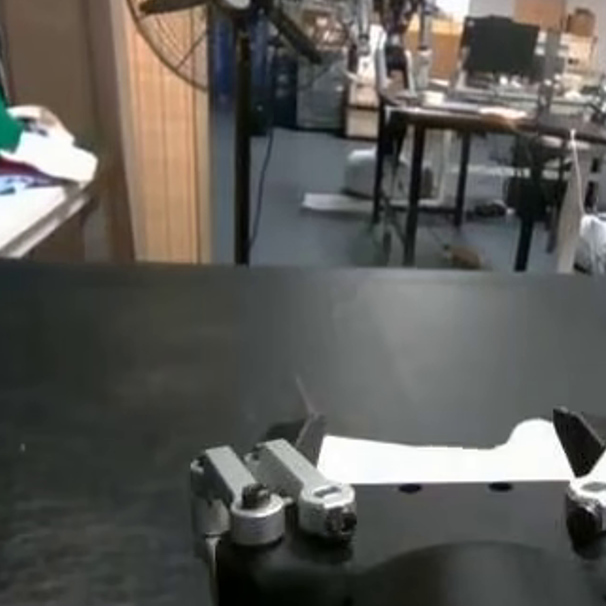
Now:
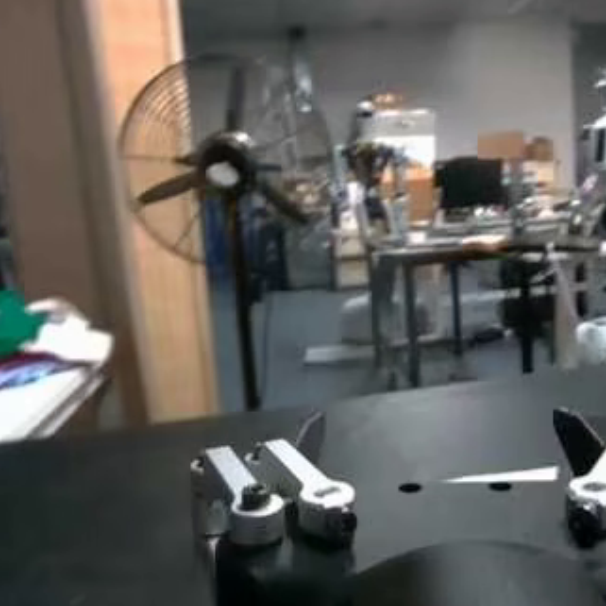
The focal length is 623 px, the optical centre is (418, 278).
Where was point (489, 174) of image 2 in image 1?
[523, 41]
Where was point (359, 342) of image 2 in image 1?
[359, 195]
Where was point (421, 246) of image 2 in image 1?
[438, 108]
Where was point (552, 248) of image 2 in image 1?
[574, 135]
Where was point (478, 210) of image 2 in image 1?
[503, 79]
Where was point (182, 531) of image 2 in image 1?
[144, 387]
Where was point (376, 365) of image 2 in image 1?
[373, 221]
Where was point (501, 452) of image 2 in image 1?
[487, 354]
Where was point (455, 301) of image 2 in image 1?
[463, 170]
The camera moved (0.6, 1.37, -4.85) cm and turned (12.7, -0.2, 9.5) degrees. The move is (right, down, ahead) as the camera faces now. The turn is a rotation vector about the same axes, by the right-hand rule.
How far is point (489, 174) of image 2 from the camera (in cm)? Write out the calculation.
Match in image 1: (523, 41)
Lens distortion: small
With the camera's turn undone = (523, 41) rotated by (-12.7, 0.2, -9.5) degrees = (492, 175)
Disparity in x = 492 − 489 = 3 px, too small to triangulate
Estimated depth ≈ 422.5 cm
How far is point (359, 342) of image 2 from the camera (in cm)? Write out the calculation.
Match in image 1: (359, 195)
Lens distortion: small
With the camera's turn undone = (359, 195) rotated by (-12.7, 0.2, -9.5) degrees = (360, 344)
Disparity in y = 344 − 342 = 2 px, too small to triangulate
Estimated depth ≈ 408.9 cm
